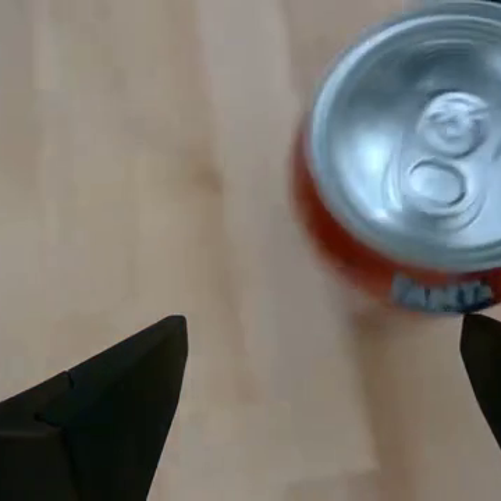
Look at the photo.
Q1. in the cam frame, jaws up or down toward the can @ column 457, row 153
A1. up

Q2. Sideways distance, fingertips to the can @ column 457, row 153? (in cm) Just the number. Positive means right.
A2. 2.2

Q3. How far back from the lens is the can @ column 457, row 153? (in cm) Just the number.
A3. 8.6

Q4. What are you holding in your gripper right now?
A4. Nothing, as the gripper's fingers are apart with no object between them.

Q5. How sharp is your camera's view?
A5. Somewhat blurry

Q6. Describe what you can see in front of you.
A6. A red can with a silver top and pull tab stands upright on a pale wood-grain surface, towards the upper right and partly cut off by the edge of the view. Two dark gripper fingers reach in from the lower left and the right edge.

